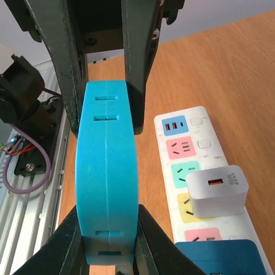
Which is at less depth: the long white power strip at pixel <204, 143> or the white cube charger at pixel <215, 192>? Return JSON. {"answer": "white cube charger"}
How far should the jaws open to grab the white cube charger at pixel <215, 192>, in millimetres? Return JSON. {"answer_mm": 49}
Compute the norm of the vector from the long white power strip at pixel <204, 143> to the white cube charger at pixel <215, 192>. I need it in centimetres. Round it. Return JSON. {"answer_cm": 11}
